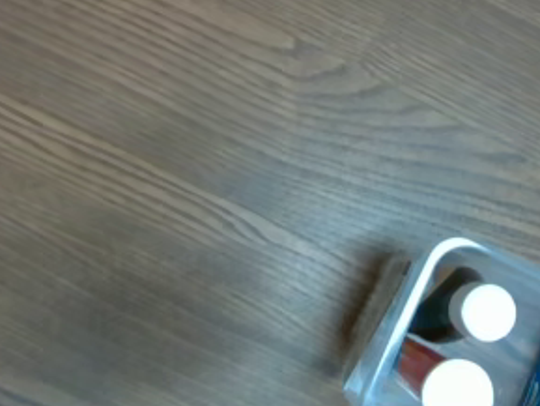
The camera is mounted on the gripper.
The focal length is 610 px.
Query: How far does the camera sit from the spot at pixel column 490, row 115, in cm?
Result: 43.5 cm
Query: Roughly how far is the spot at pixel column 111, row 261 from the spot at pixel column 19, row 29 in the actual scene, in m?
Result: 0.165 m
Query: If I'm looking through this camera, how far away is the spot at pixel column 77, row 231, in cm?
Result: 40.4 cm
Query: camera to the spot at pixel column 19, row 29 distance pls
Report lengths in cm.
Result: 41.0 cm
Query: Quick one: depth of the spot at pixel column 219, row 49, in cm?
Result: 42.1 cm
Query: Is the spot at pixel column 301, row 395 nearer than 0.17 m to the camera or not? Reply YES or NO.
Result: NO
